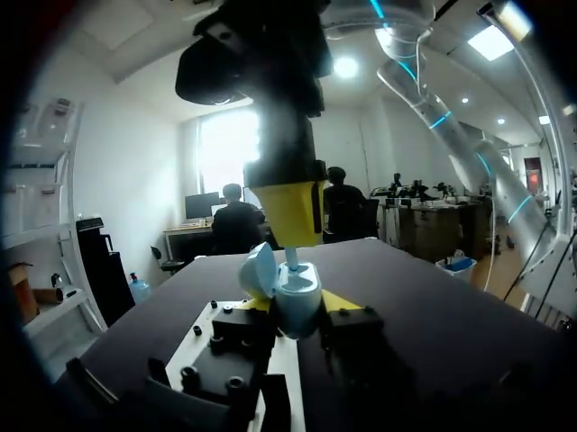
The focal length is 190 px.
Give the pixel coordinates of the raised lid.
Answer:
(259,271)

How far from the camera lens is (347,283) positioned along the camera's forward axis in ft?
1.171

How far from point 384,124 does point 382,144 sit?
30.7 centimetres

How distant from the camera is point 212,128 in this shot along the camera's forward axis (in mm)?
2513

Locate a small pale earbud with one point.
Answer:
(290,261)

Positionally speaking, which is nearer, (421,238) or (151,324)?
(151,324)

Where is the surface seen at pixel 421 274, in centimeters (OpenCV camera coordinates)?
(25.9, 11.4, 32.1)

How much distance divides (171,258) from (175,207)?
2.449 ft

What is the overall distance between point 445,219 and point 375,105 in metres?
2.029

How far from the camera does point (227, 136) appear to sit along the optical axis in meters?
2.544

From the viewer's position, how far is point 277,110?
0.070 meters

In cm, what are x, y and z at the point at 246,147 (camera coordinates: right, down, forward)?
(-74.4, -107.8, 258.4)

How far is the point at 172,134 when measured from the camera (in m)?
2.200

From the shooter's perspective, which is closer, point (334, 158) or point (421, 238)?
point (421, 238)

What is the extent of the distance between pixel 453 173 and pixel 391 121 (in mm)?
1234

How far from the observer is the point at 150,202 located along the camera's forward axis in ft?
5.870

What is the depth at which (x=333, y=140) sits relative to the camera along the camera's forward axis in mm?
2671

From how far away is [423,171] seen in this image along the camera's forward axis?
7.638 ft

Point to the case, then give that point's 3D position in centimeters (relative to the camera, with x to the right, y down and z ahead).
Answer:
(293, 301), at (-0.2, 4.3, 9.2)

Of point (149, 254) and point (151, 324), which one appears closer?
point (151, 324)
